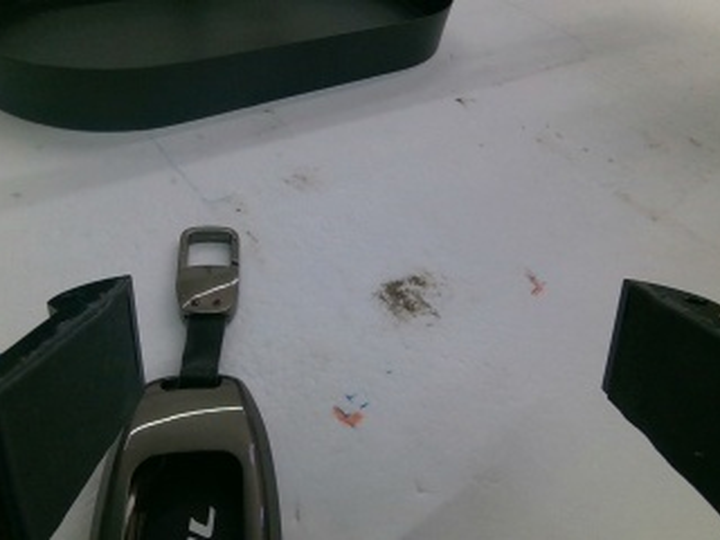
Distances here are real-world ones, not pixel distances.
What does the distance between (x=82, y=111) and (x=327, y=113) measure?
0.389ft

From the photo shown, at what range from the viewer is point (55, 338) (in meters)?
0.061

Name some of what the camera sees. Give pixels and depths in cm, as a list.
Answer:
- dark glossy key fob [190, 473]: 11.7 cm
- white mat [525, 169]: 25.8 cm
- metal clasp [210, 271]: 16.6 cm

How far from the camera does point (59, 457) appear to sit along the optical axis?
61mm

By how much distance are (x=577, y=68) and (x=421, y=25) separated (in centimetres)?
13.8

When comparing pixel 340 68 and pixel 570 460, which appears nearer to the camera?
pixel 570 460

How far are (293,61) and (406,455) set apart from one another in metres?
0.196

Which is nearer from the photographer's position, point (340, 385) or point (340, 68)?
point (340, 385)

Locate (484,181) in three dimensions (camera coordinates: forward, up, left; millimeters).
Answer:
(245, 44, -61)

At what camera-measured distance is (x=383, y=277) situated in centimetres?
19.0

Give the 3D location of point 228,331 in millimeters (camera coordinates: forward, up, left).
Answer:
(161, -21, 44)

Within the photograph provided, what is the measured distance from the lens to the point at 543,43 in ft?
1.255

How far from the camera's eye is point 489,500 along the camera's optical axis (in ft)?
0.466

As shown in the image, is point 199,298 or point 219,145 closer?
point 199,298

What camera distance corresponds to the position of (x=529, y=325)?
0.620 feet

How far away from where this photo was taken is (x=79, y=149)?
20.5 cm

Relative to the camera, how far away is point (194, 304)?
0.155 m

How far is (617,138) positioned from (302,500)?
27.6 cm
